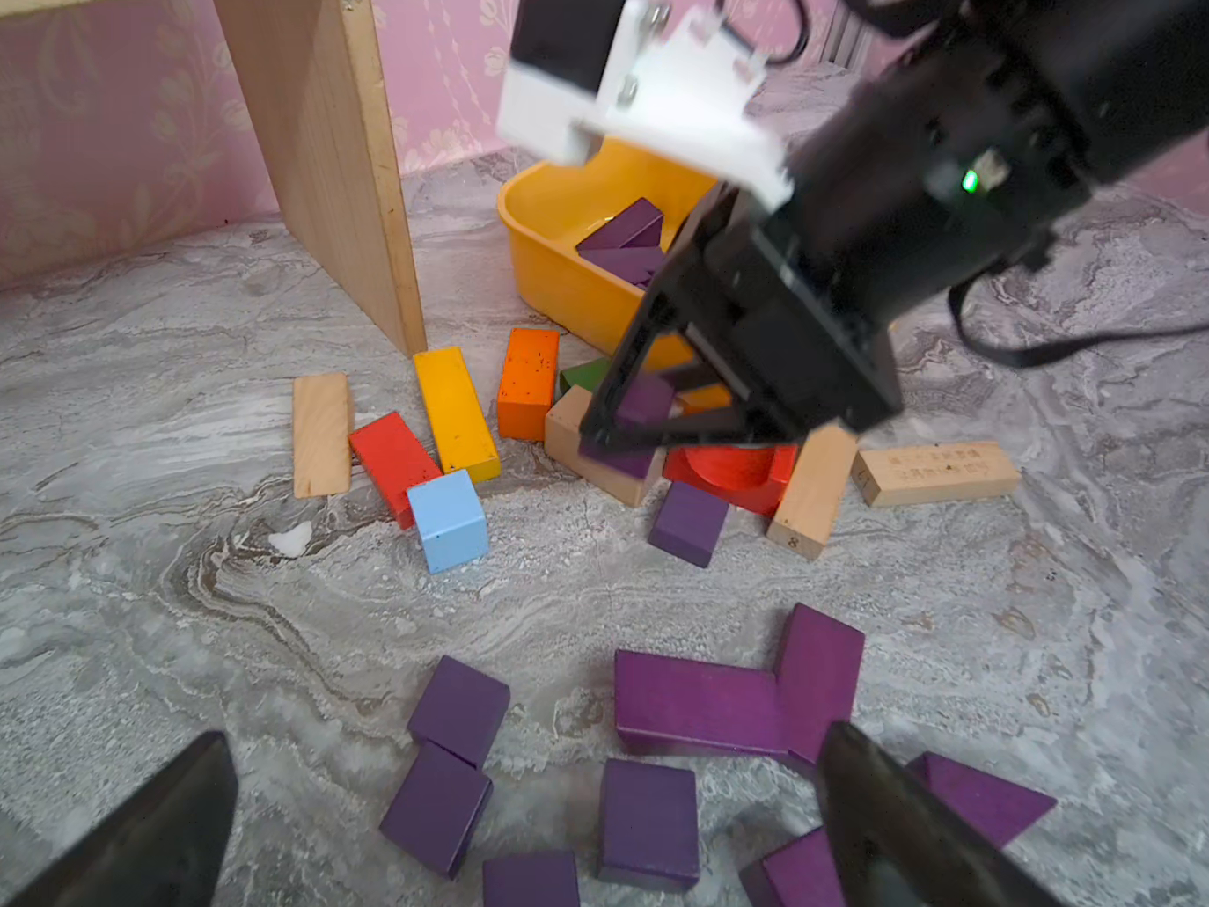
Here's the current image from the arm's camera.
Does the green block at (573,376) fail to be farther from the camera than the purple cube at (649,798)?
no
Tallying items from right to left across the image, does the green block at (573,376) get tallied before the red block at (385,442)?
yes
If a lamp at the camera lit two equally pale objects, which would get less light, the yellow block at (467,450) or the purple cube at (649,798)?
the yellow block
If every pixel's y were replaced by height minus y, which side would the red block at (385,442) land on, left or right?
left
